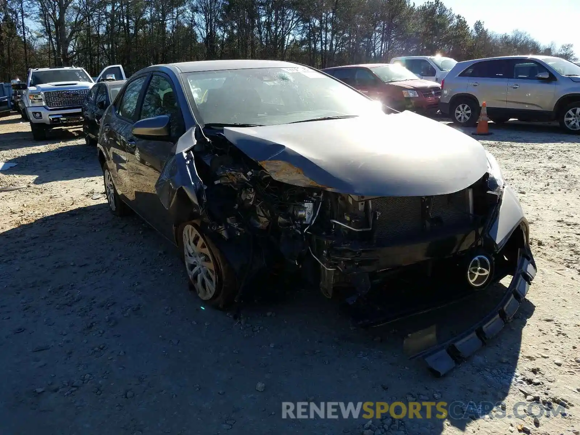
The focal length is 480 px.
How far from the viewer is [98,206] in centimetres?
672

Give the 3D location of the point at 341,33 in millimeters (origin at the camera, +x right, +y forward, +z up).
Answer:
(3780, 35219, 13487)

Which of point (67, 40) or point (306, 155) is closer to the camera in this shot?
point (306, 155)

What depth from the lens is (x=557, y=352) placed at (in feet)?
9.78

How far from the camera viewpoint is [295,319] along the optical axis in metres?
3.48

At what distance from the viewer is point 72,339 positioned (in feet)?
11.1

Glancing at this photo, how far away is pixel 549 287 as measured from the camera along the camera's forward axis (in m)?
3.78

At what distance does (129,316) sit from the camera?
3664mm

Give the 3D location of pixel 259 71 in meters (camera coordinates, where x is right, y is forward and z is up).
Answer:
(-0.29, 4.48, 1.35)

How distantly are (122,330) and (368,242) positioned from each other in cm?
192

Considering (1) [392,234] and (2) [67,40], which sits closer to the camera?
(1) [392,234]

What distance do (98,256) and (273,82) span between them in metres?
2.47

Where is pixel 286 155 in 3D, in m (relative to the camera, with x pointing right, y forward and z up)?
(-0.02, 2.95, 0.38)

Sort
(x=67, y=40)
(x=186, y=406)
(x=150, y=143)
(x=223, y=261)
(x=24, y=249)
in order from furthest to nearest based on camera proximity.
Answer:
(x=67, y=40), (x=24, y=249), (x=150, y=143), (x=223, y=261), (x=186, y=406)

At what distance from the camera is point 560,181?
679 centimetres

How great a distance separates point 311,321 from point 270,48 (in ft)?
109

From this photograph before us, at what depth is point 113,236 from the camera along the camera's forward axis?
214 inches

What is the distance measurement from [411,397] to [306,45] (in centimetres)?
3497

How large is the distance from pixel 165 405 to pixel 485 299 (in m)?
2.36

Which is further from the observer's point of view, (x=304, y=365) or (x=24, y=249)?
(x=24, y=249)

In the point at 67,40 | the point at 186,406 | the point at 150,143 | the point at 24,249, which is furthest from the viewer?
the point at 67,40

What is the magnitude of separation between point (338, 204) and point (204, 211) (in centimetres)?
93

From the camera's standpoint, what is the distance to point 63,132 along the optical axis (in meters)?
15.9
